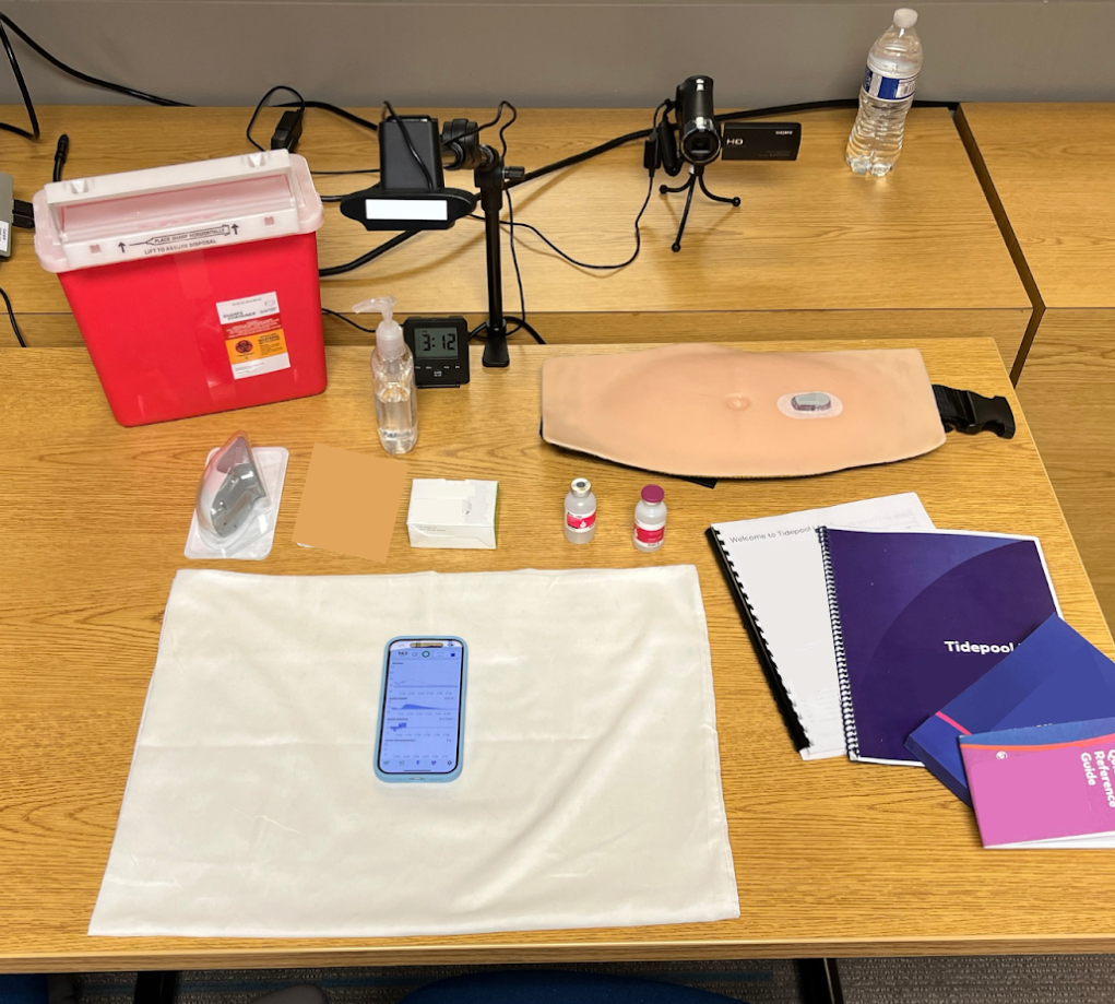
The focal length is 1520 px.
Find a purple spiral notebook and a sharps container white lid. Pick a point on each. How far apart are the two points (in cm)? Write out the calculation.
Purple spiral notebook: pixel (923, 623), depth ≈ 144.4 cm
Sharps container white lid: pixel (174, 210), depth ≈ 147.5 cm
Difference in the image plane ≈ 82.3 cm
Depth difference = 147.5 - 144.4 = 3.1 cm
Straight-line distance = sqrt(difference in the image plane^2 + depth difference^2) = sqrt(82.3^2 + 3.1^2) = 82.4 cm
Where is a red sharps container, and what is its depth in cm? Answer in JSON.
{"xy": [191, 282], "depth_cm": 149.3}
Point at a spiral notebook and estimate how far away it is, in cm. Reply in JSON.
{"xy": [799, 605], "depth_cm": 146.0}
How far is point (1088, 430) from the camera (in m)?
1.896
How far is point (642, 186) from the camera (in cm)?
187.9
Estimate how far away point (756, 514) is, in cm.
153.5
